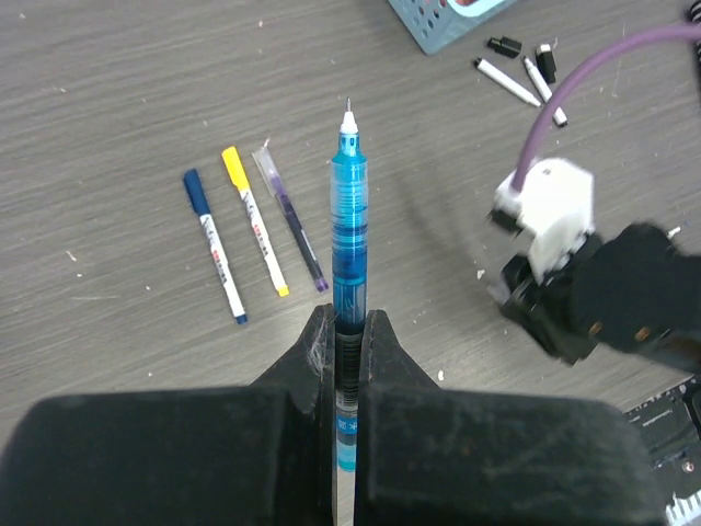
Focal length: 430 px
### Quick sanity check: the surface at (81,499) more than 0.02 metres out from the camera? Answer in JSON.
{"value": true}

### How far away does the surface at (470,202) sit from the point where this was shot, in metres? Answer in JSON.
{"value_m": 0.429}

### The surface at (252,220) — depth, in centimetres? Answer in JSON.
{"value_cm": 37.8}

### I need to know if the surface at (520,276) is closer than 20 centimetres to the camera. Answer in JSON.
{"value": false}

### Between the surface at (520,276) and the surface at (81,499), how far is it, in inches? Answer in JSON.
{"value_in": 12.3}

